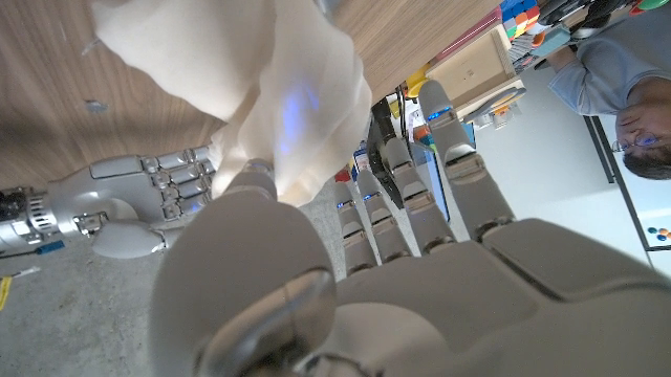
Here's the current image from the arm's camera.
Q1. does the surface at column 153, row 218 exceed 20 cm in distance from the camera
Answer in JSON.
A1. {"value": true}

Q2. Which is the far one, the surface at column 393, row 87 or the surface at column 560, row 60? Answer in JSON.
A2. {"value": "surface at column 560, row 60"}

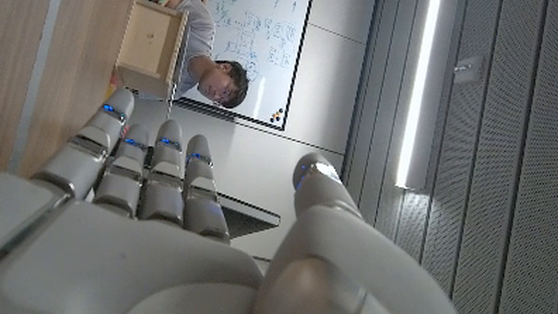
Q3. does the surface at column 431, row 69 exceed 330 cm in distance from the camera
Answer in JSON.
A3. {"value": false}

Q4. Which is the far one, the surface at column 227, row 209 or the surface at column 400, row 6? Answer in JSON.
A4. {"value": "surface at column 400, row 6"}

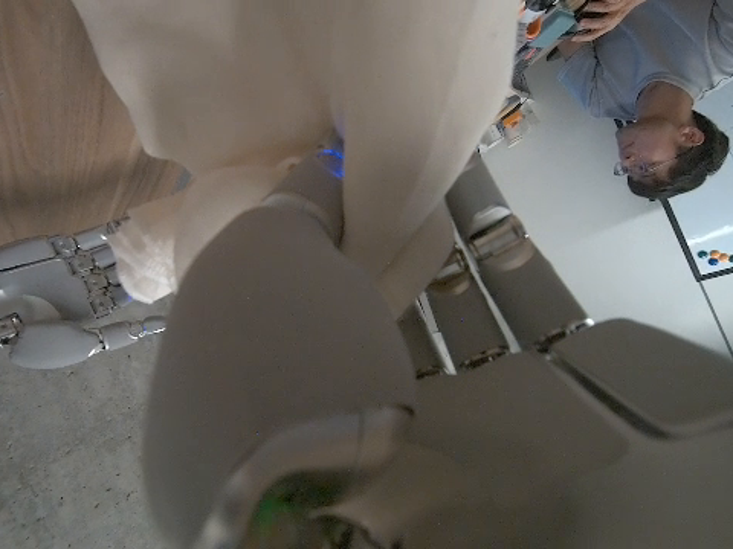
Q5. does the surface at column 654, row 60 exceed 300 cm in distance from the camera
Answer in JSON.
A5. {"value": false}

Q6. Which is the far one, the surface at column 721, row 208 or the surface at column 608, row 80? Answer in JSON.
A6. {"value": "surface at column 721, row 208"}

